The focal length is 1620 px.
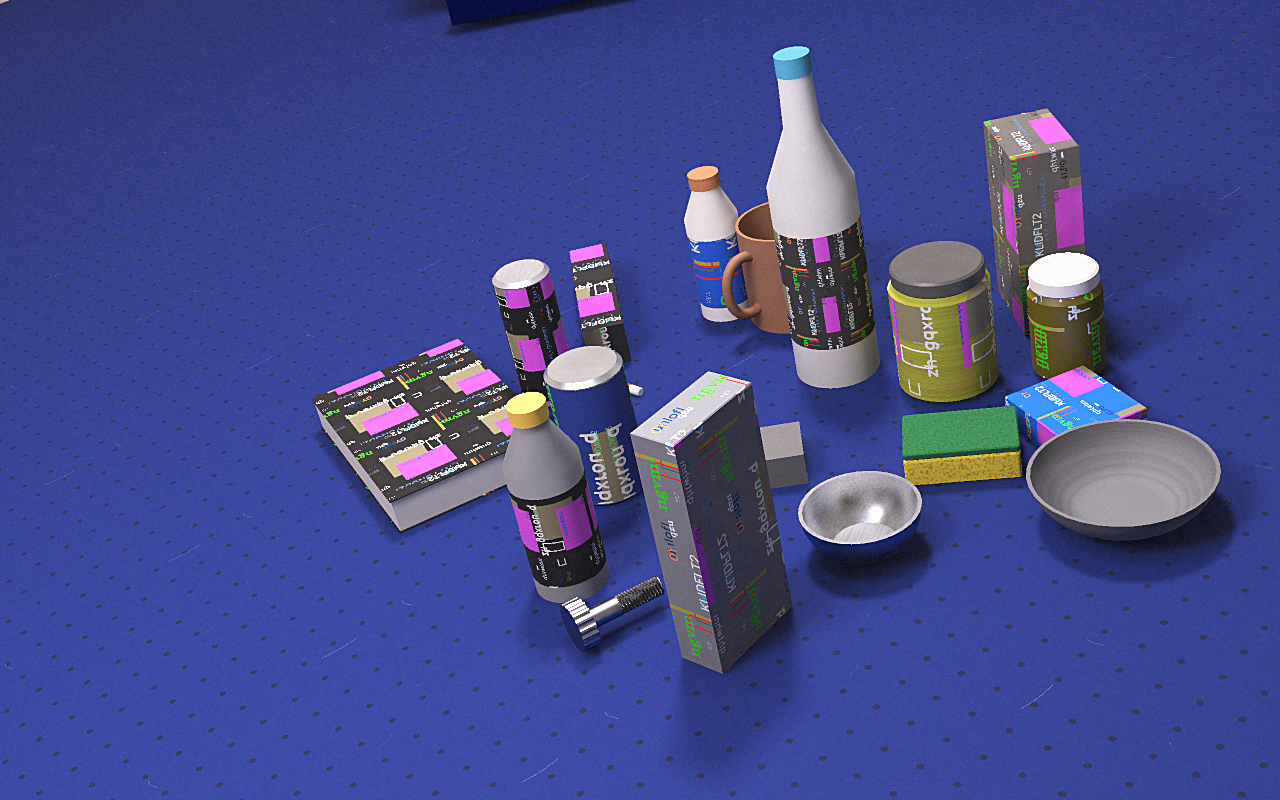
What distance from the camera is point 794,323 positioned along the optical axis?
1436 millimetres

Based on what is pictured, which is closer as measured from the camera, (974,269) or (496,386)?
(974,269)

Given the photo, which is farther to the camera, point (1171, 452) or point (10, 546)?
point (10, 546)

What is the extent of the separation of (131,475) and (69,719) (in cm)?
35.7

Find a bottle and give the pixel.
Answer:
(819, 239)

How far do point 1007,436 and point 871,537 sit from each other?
13.9 centimetres

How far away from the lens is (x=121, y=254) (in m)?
2.049

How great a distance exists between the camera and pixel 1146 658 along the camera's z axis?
1.082 metres

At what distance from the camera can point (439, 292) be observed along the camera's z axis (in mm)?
1775

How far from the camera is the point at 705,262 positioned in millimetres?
1563

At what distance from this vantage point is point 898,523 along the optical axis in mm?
1247

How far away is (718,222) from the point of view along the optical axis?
1540 millimetres

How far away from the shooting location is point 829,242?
1.375m

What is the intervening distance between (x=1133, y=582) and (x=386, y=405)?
0.700 metres

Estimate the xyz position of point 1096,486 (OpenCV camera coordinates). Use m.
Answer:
(0.351, 0.067, 1.246)

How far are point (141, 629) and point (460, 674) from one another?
1.007 feet

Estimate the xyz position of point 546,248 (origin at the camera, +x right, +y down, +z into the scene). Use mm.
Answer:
(-105, -170, 1819)

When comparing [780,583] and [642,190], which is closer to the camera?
[780,583]
